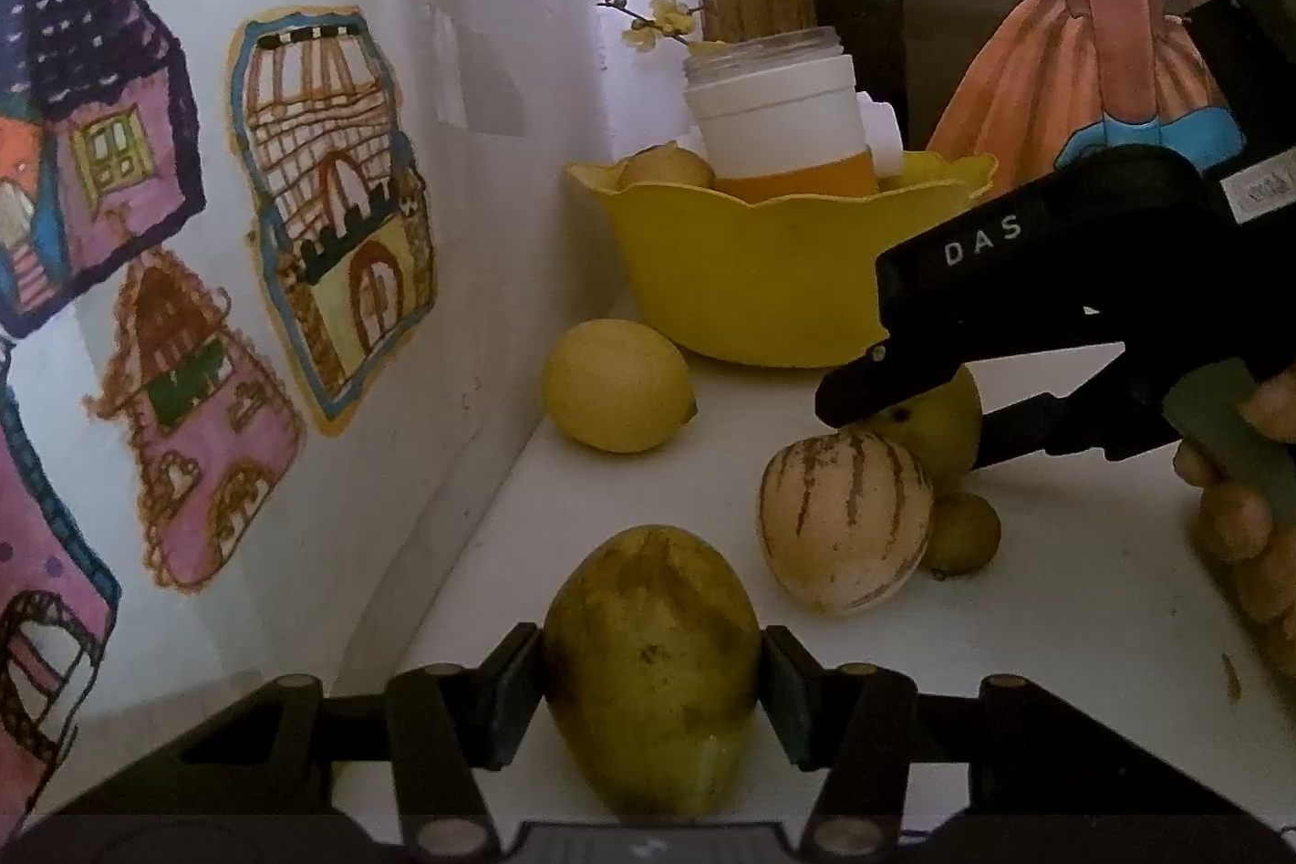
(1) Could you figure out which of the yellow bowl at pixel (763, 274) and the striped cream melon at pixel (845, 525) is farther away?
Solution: the yellow bowl
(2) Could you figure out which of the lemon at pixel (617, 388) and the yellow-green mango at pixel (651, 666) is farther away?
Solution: the lemon
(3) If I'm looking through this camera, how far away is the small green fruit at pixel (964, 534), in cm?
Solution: 19.1 centimetres
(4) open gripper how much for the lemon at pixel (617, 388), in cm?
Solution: 5.9 centimetres
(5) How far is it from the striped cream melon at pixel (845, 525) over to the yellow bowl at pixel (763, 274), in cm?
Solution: 13.7 centimetres
